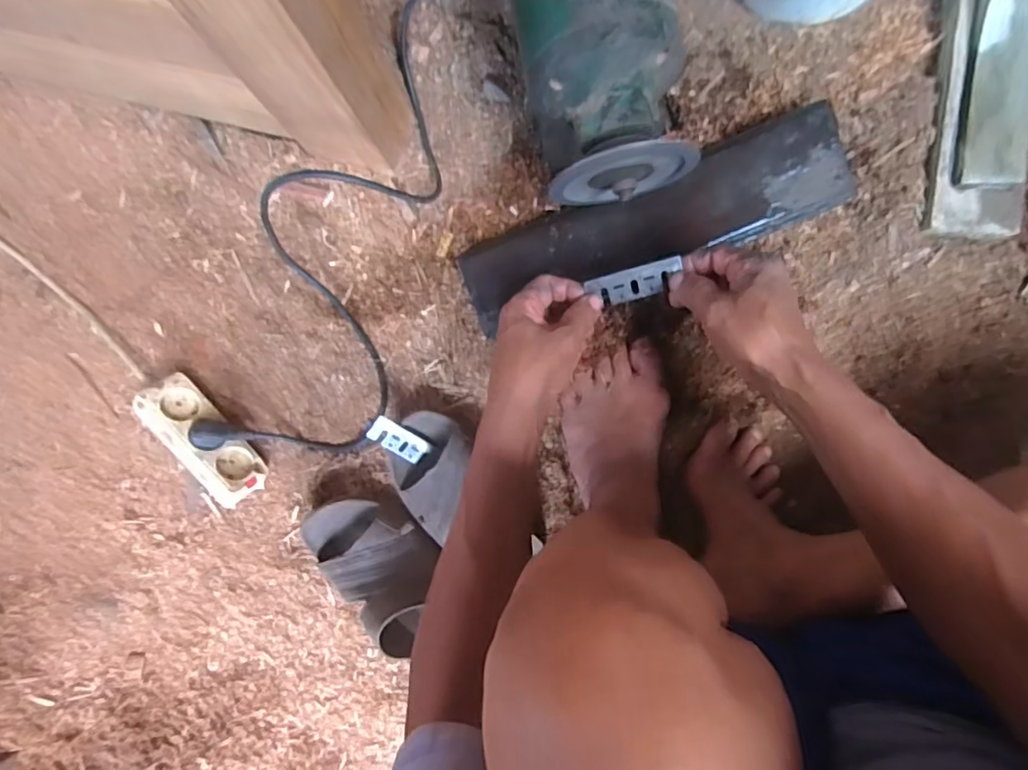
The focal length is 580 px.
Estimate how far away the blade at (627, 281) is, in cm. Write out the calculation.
Endpoints: (584, 291), (682, 264)
True size ≈ 8.7 cm
Size in pixels = √((682 - 584)² + (291 - 264)²) = 102 px
Depth = focal length · true size / size in pixels = 580 · 8.7 / 102 = 49.5 cm
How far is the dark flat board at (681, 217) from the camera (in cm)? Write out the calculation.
Endpoints: (473, 307), (843, 150)
True size ≈ 40.3 cm
Size in pixels = √((843 - 473)² + (307 - 150)²) = 402 px
Depth = focal length · true size / size in pixels = 580 · 40.3 / 402 = 58.1 cm
